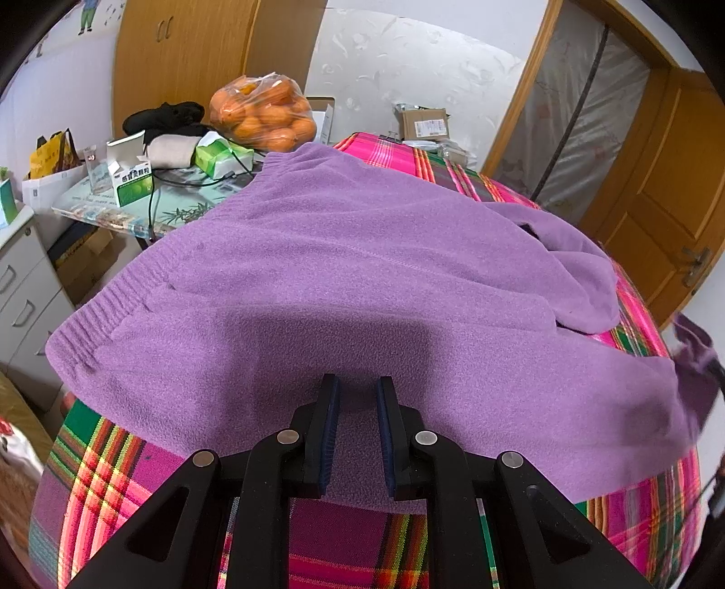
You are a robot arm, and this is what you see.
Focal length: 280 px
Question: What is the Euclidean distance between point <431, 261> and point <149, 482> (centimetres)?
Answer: 20.8 cm

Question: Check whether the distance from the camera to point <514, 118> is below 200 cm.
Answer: yes

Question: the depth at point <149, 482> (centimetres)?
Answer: 7.6 cm

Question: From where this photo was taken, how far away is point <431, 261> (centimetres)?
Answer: 18.8 cm

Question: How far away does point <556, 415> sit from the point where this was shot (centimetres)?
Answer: 13.3 cm

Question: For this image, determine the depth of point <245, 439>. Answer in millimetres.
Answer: 101 mm

